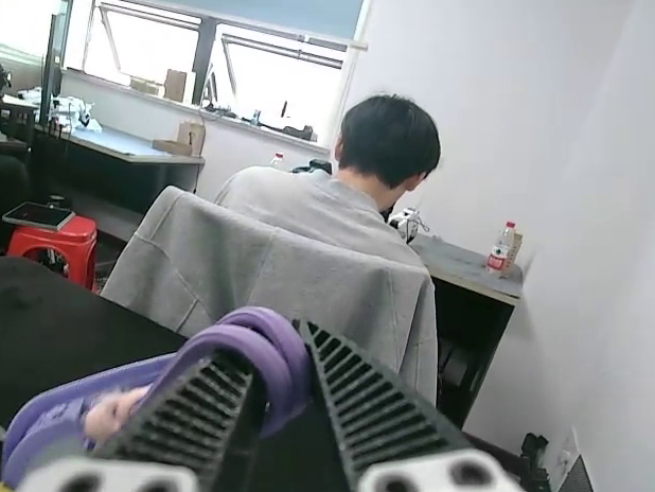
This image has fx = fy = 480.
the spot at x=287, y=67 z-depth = 2280 mm
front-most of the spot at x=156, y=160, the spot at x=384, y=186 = the spot at x=384, y=186
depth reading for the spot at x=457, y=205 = 2035 mm
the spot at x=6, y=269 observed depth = 777 mm
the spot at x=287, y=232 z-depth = 828 mm
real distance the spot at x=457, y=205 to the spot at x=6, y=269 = 1667 mm
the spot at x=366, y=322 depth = 862 mm
